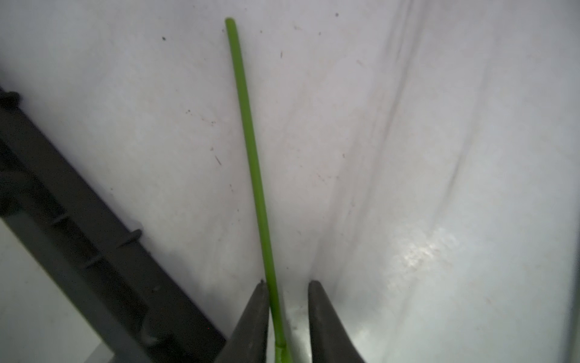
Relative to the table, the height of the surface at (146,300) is two centimetres.
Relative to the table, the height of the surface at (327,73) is zero centimetres.
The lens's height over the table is ten centimetres.
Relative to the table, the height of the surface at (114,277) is two centimetres.
